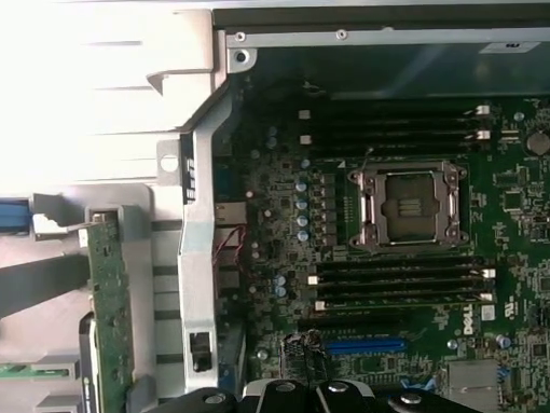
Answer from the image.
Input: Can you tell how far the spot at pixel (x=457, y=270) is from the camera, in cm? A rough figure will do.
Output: 36 centimeters
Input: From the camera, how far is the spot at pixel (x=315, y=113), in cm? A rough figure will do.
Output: 35 centimeters
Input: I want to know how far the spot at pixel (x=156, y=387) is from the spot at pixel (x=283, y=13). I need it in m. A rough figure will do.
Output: 0.32 meters
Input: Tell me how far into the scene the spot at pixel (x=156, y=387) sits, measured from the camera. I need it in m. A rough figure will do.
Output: 0.37 meters
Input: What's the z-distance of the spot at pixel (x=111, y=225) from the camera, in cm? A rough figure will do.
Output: 33 centimeters
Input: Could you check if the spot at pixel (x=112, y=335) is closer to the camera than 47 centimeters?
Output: yes
